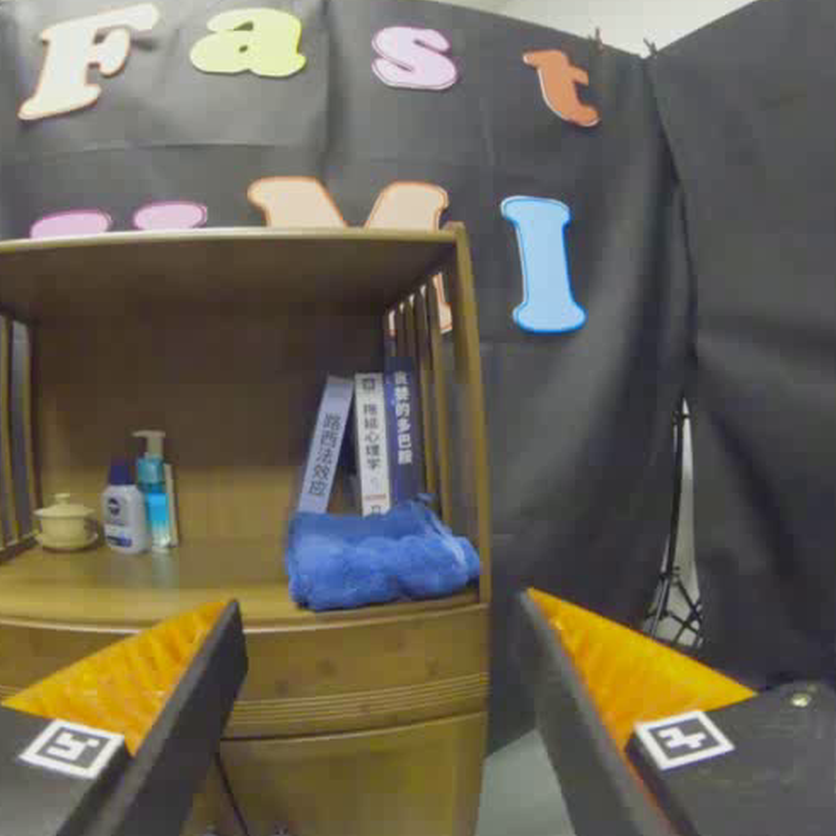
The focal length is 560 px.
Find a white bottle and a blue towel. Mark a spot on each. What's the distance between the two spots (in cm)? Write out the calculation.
White bottle: at (123, 517), depth ≈ 64.1 cm
Blue towel: at (365, 560), depth ≈ 45.2 cm
Difference in the image plane ≈ 31.7 cm
Depth difference = 64.1 − 45.2 = 18.9 cm
Total distance = √(difference in the image plane² + depth difference²) = √(31.7² + 18.9²) = 36.9 cm
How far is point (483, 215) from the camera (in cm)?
101.2
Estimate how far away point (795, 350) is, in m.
0.849
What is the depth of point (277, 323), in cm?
80.1
